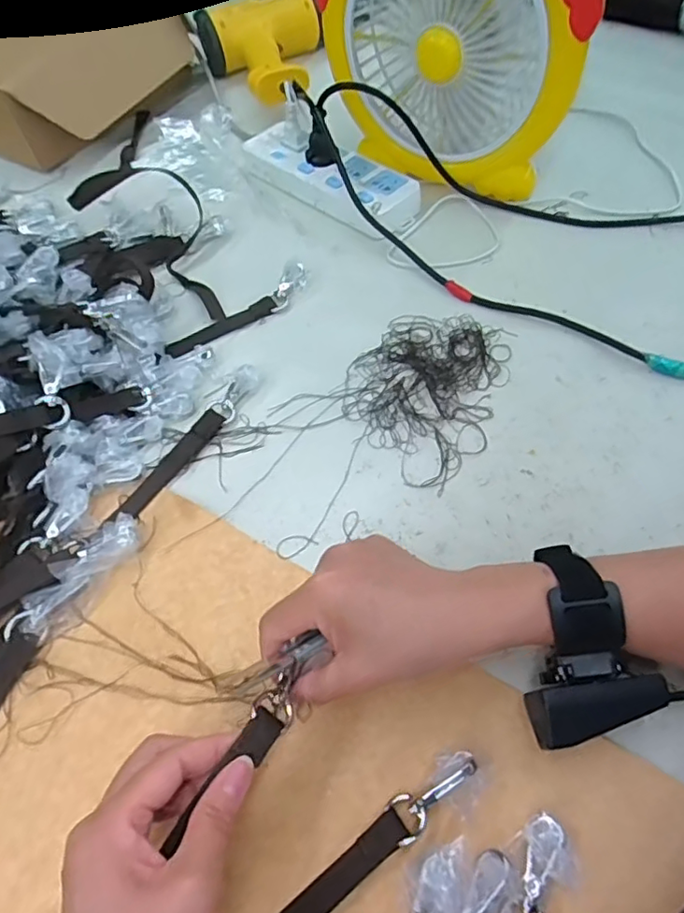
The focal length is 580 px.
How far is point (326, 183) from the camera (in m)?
0.589
